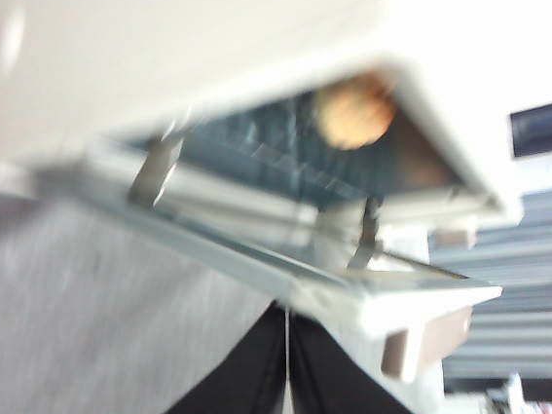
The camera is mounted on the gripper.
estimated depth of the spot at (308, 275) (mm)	106
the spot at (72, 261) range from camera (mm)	242
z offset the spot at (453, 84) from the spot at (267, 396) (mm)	56
